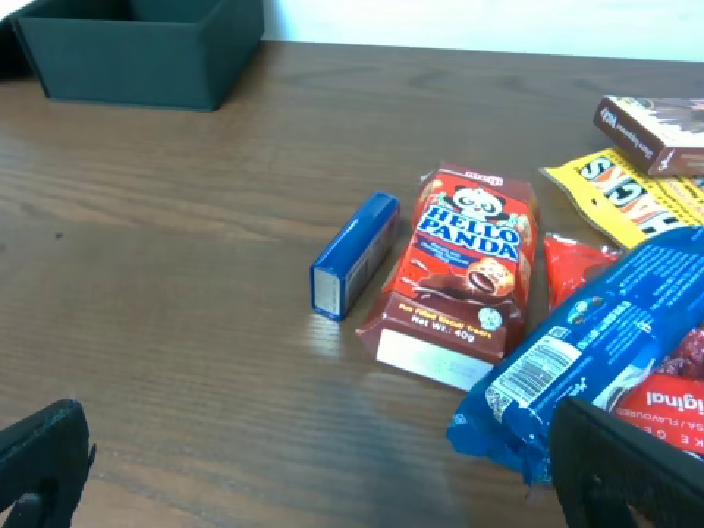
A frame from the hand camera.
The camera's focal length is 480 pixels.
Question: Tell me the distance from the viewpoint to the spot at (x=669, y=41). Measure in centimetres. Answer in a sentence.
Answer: From the viewpoint of this photo, the spot at (x=669, y=41) is 55.3 cm away.

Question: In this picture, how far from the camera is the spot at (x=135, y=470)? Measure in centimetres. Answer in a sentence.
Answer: From where the picture was taken, the spot at (x=135, y=470) is about 21.6 cm away.

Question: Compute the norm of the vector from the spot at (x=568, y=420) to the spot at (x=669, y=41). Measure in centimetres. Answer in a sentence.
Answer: The spot at (x=568, y=420) and the spot at (x=669, y=41) sit about 61.8 cm from each other.

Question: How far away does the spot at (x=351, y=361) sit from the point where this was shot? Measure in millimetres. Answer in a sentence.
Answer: The estimated depth of the spot at (x=351, y=361) from the camera is 264 mm.

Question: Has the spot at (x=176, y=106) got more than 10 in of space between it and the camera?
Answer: Yes.

